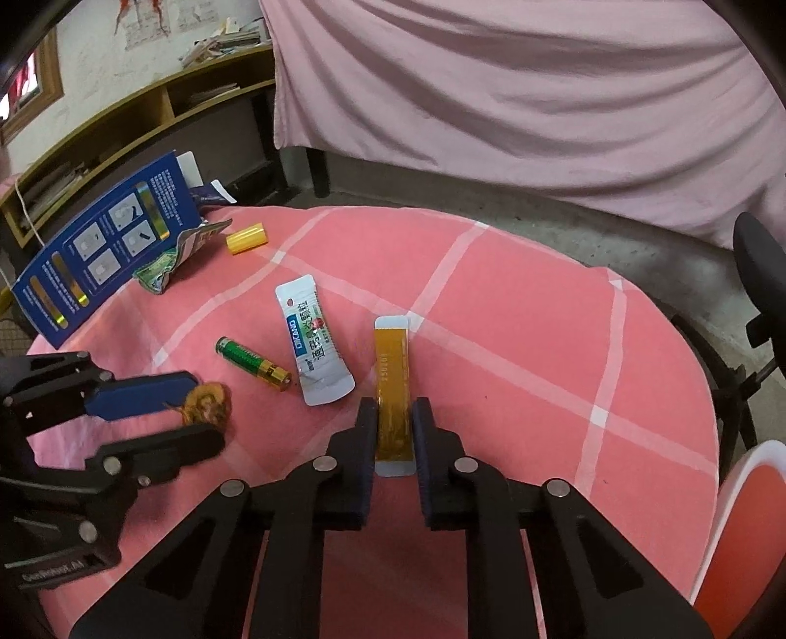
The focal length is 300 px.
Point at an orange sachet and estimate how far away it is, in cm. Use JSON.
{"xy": [392, 374], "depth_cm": 12.4}
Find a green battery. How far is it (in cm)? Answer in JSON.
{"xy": [253, 363], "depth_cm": 12.6}
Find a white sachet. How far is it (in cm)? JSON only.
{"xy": [315, 339], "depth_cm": 14.1}
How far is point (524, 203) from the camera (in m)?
0.84
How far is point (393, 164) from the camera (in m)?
0.85
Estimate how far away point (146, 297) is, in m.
0.16
